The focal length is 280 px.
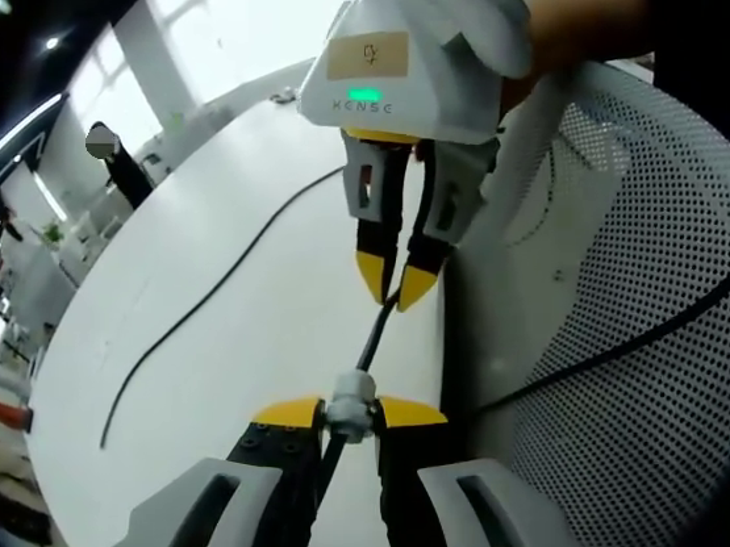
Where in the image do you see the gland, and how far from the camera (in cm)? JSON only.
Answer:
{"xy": [351, 392], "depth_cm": 10.9}

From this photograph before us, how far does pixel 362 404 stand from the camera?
4.12 inches

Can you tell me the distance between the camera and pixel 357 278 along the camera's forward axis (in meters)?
0.32

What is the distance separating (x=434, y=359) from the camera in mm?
233

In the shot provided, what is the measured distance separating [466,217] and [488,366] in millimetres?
143

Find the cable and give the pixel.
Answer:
[372, 341]

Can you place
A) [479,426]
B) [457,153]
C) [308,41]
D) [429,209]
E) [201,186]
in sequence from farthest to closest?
[308,41]
[201,186]
[479,426]
[429,209]
[457,153]

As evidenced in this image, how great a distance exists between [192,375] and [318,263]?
21.7 centimetres

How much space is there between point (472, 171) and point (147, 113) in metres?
3.31

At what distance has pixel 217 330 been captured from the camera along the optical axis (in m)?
0.32

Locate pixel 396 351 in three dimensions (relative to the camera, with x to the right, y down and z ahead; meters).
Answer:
(0.029, 0.071, 0.247)

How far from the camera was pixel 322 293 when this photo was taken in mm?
314

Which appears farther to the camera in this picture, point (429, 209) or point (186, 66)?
point (186, 66)

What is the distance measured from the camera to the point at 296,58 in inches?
66.72

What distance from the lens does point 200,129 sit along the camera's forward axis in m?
1.32

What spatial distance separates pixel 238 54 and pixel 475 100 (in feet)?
8.59

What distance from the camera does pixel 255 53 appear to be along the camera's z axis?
163.5 centimetres

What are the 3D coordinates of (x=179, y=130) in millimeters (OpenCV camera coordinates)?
(-1061, -837, 1195)

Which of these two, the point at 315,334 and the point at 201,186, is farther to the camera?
the point at 201,186
